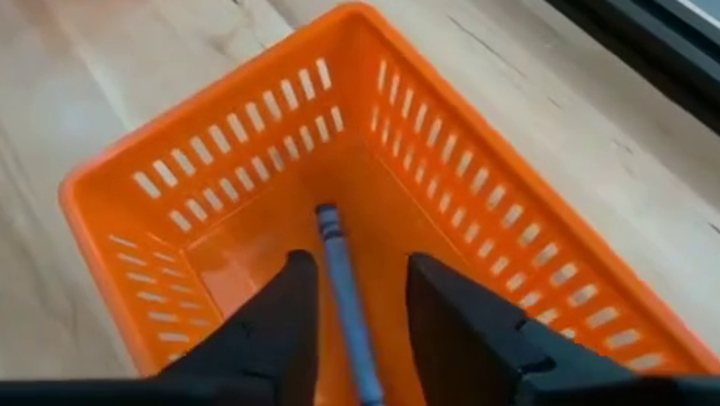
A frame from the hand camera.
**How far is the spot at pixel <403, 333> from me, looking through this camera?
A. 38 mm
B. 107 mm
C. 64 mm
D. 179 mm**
D.

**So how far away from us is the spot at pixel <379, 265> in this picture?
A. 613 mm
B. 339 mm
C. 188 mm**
C.

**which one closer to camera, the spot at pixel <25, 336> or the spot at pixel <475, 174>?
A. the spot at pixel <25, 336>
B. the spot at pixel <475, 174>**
B.

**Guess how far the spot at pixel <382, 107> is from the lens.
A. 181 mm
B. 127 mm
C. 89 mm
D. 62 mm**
A.

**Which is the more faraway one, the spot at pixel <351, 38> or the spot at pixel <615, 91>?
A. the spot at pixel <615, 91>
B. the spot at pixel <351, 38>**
A.

